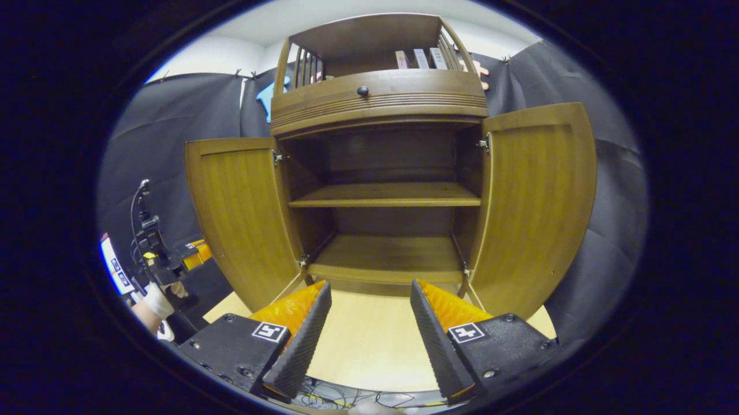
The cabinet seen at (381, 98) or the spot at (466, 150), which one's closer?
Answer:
The cabinet seen at (381, 98).
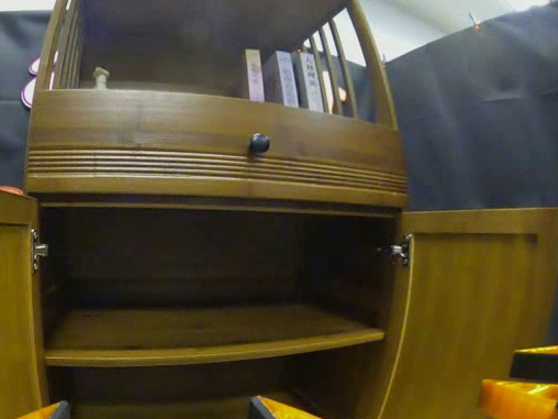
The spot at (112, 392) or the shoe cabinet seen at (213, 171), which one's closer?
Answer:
The shoe cabinet seen at (213, 171).
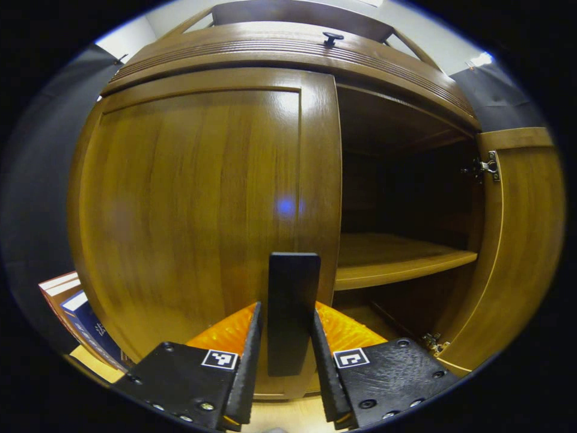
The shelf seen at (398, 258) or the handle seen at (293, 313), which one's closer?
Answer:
The handle.
